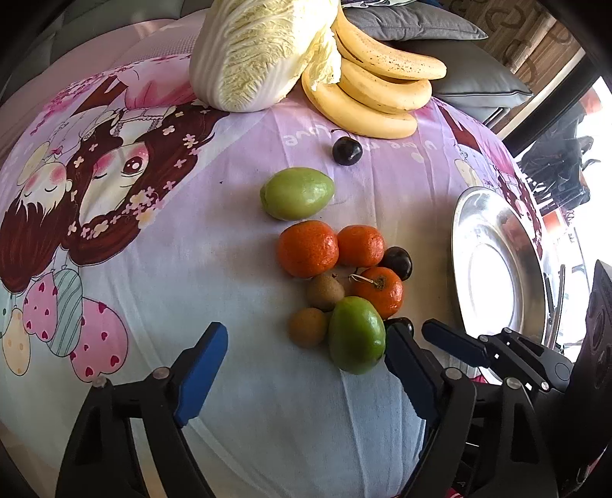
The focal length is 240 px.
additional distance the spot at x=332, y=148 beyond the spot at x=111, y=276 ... 3 inches
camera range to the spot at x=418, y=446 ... 5 inches
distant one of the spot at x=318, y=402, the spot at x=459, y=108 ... the spot at x=459, y=108
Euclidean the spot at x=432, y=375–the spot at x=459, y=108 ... 23 inches
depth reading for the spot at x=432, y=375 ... 3 inches
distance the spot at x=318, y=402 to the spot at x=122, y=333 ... 6 inches
